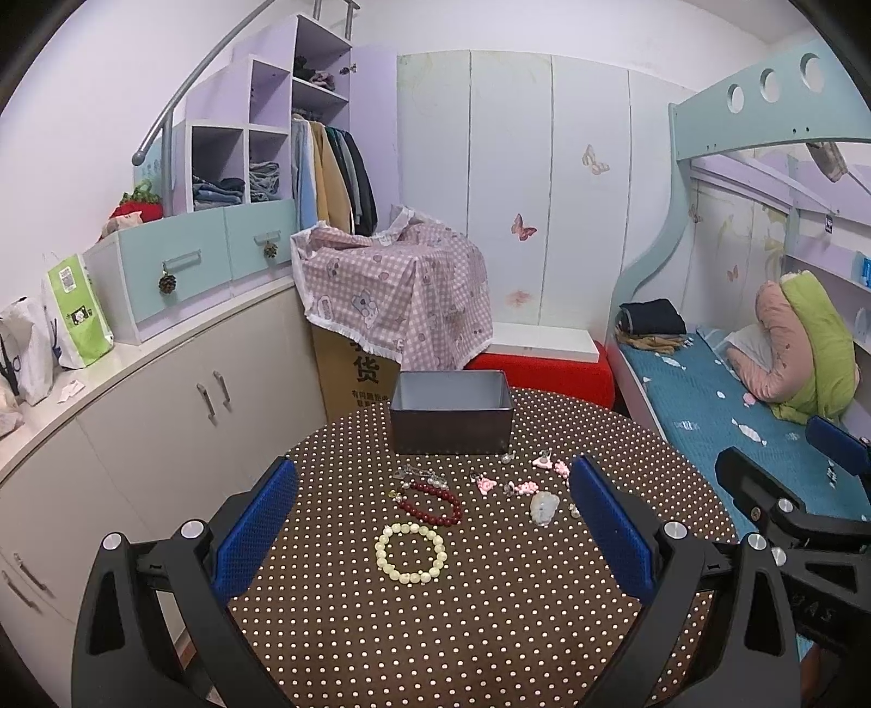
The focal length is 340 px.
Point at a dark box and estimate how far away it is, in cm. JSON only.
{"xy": [440, 412], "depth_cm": 37.7}
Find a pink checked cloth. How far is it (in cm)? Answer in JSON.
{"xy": [406, 291], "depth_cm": 97.6}
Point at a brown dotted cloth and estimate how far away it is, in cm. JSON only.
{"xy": [524, 615], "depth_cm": 21.6}
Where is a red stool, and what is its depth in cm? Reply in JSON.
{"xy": [578, 379], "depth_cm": 141.0}
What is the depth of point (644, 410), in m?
1.029
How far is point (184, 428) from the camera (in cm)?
65.7
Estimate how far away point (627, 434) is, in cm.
41.8
